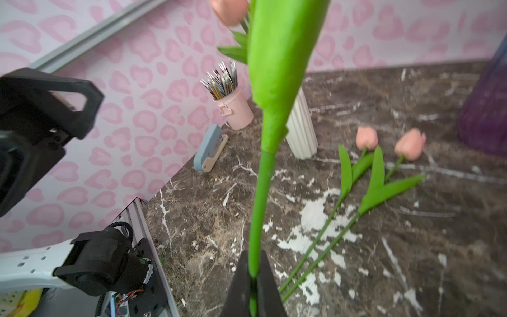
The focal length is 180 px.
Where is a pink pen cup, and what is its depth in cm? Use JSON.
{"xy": [233, 105], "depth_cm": 55.4}
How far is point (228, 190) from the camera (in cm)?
44.7
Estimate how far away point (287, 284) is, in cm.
26.2
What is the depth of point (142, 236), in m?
0.485
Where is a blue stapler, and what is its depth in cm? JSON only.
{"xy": [212, 147], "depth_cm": 54.3}
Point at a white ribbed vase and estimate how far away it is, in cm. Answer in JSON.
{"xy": [301, 139], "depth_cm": 35.8}
